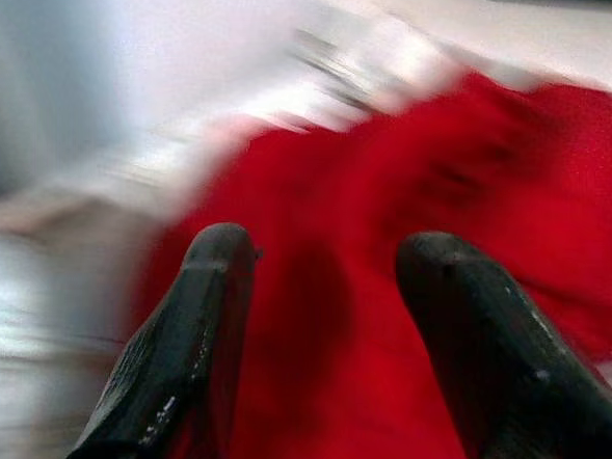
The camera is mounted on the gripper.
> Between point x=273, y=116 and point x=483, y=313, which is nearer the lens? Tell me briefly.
Comparing how far point x=483, y=313 and point x=273, y=116 are from the camera, the nearer is point x=483, y=313.
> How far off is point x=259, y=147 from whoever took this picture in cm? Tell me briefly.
Looking through the camera, point x=259, y=147 is about 20.5 centimetres away.
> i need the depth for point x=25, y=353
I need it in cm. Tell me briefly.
The range from the camera to point x=25, y=353 is 14.9 centimetres.
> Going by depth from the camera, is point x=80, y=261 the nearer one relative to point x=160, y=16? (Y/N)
Y
